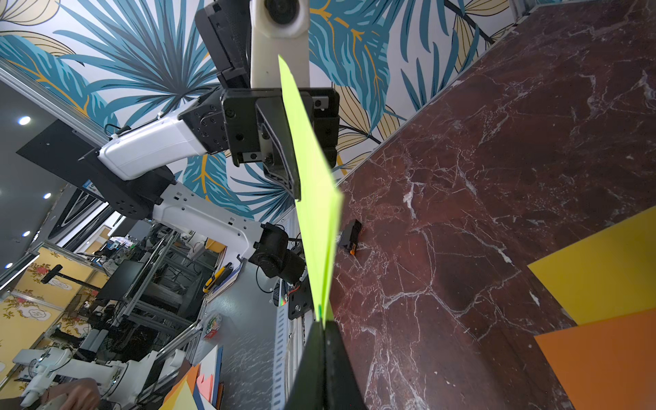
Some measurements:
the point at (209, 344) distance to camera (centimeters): 68.6
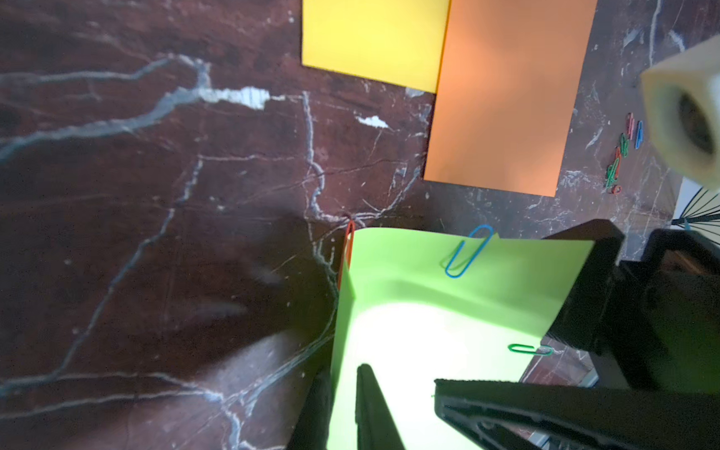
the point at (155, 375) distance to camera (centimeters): 8.8
